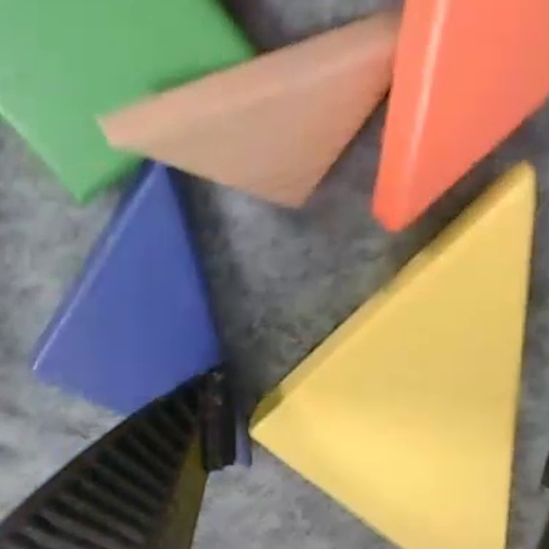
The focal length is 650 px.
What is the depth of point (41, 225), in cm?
11.6
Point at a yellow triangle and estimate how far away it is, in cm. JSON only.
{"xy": [441, 369], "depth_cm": 11.7}
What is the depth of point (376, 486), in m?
0.131
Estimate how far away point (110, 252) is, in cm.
10.9
